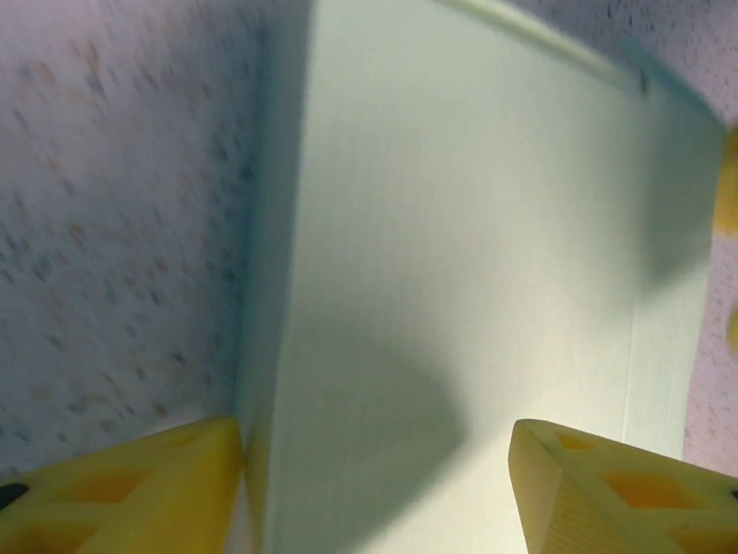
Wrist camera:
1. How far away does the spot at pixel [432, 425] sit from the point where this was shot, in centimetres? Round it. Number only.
9
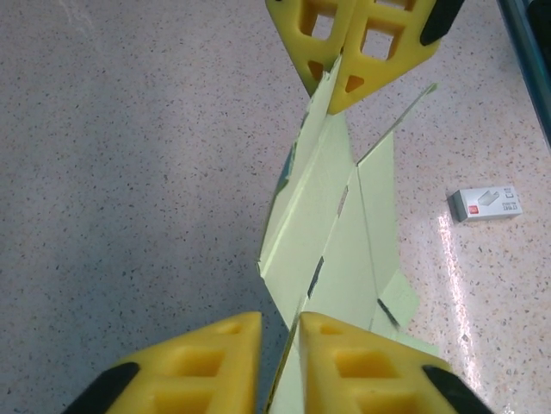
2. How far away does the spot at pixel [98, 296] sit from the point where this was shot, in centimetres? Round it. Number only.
32
